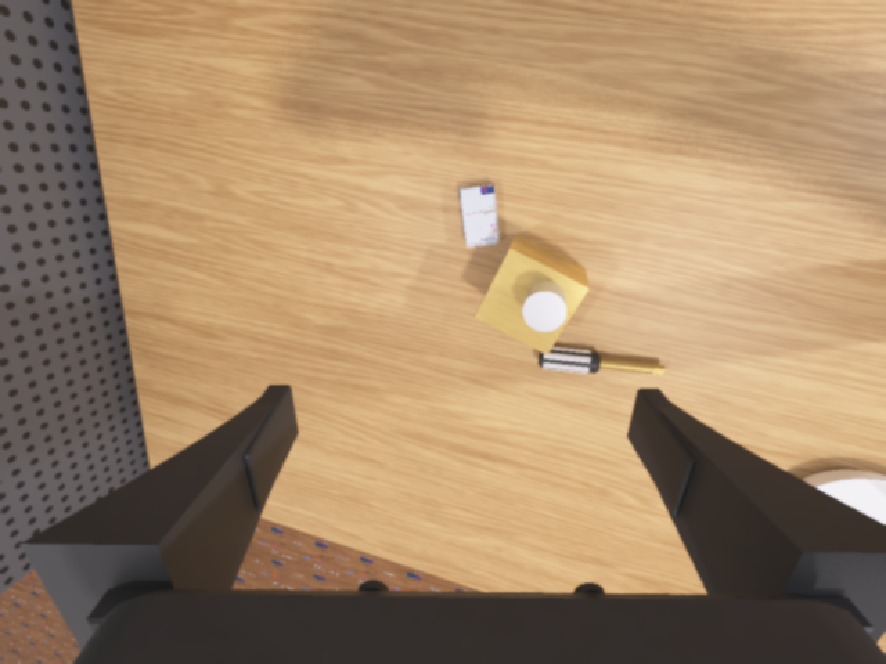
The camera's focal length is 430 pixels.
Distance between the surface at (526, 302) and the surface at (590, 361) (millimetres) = 123
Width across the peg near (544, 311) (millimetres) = 31
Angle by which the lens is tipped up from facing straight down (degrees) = 26
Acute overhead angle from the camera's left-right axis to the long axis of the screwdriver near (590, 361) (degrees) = 0
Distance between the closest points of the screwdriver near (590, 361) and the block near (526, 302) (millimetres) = 16
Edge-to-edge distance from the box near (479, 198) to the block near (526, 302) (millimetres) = 11
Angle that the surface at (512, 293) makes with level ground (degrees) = 0
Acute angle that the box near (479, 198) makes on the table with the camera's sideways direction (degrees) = 82
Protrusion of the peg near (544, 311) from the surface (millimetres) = 30
